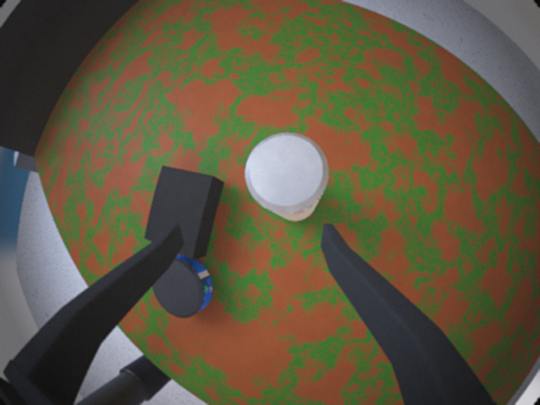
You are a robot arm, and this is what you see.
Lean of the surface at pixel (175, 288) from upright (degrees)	90°
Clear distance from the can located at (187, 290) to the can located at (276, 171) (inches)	4.8 in
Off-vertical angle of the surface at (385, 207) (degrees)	90°
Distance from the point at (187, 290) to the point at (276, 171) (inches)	7.7 in
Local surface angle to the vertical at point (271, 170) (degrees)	90°
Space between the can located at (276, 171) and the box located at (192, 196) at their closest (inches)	2.8 in
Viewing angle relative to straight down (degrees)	12°
